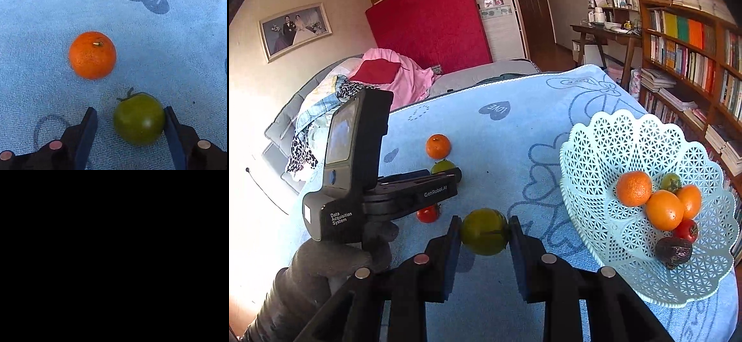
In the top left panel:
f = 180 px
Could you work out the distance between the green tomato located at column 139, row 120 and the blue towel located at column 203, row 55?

~12 cm.

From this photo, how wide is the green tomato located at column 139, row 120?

~3 cm.

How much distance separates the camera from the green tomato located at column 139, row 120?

~10 cm.

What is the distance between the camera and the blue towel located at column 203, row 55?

~18 cm.

